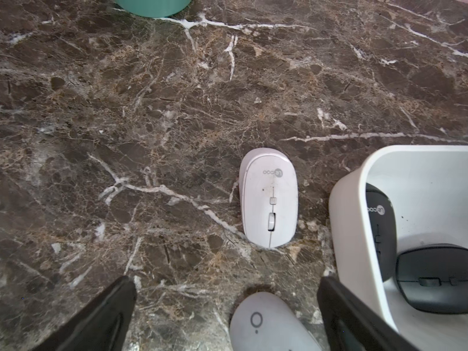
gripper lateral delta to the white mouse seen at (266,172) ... Right: 4.0 cm
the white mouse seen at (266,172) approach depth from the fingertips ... 11.3 cm
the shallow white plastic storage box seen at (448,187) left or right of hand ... Right
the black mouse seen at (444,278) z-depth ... 18.4 cm
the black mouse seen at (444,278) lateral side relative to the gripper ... Right
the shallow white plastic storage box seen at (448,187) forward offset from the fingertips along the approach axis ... 12.0 cm
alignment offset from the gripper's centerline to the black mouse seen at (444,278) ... Right: 20.4 cm; down: 7.6 cm
